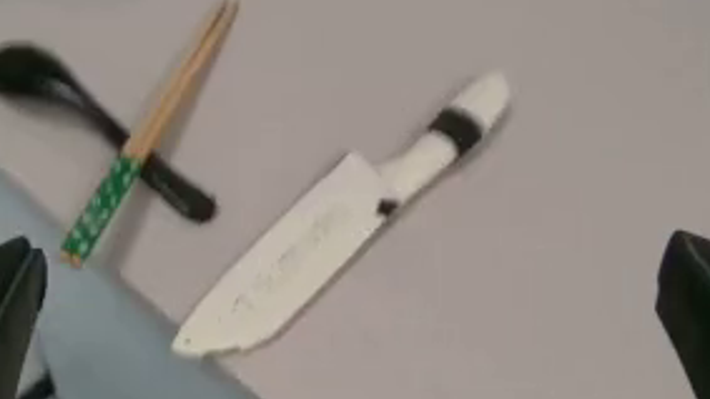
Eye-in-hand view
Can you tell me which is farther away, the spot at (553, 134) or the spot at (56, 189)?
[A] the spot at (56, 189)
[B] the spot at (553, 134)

[B]

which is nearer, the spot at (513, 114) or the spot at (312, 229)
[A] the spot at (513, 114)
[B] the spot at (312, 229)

[B]

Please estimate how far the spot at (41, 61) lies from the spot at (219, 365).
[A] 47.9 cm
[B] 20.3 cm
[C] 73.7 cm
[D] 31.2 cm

[B]

